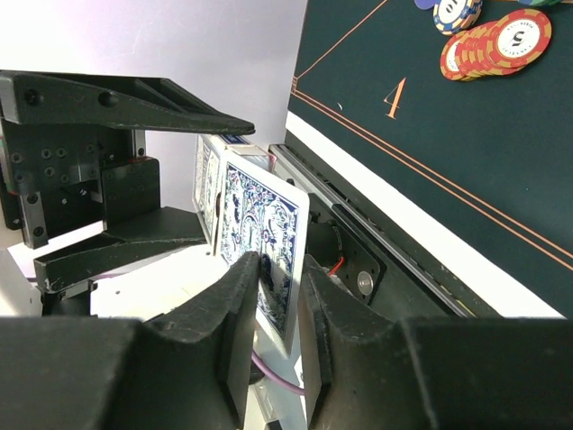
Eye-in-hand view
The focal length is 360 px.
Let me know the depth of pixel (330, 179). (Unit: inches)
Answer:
The camera is 21.1 inches from pixel (330, 179).
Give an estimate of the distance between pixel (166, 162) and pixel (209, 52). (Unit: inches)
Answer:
8.3 inches or so.
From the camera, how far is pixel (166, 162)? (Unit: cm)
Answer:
Estimated at 66.1 centimeters.
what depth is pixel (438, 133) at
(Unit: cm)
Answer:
Around 34.3 centimeters.
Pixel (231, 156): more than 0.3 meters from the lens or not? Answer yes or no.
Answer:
No
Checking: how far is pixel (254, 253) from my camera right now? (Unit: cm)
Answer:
Roughly 14.0 centimeters.
